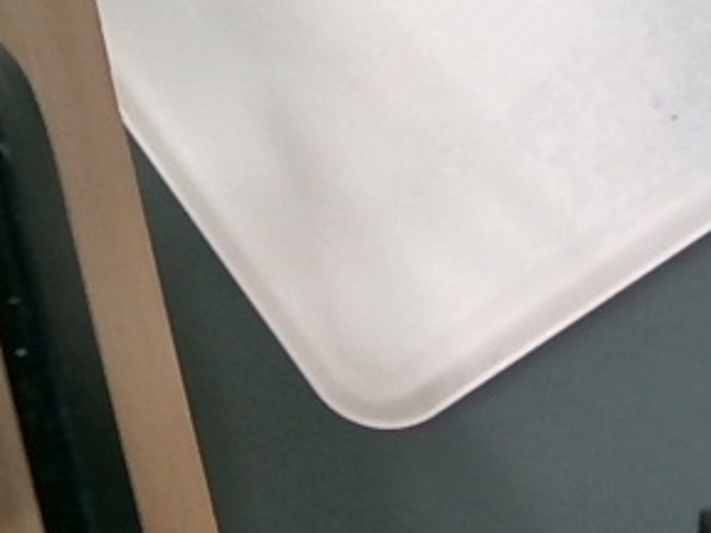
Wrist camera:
the thin black handle at x=38, y=354 or the spot at x=99, y=294 in front ... The thin black handle at x=38, y=354
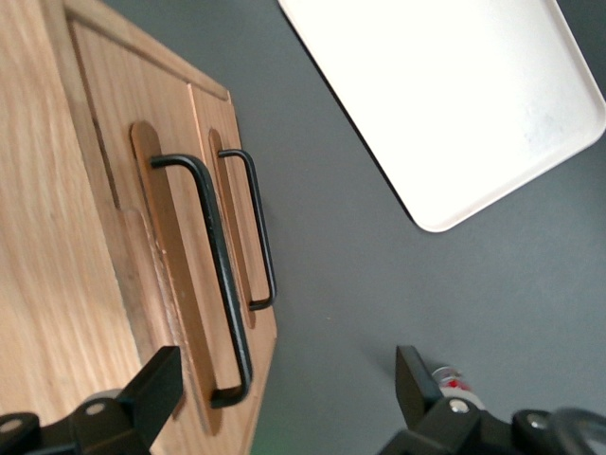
the bottom handle at x=261, y=228 or the spot at x=460, y=162 in front ... The bottom handle at x=261, y=228
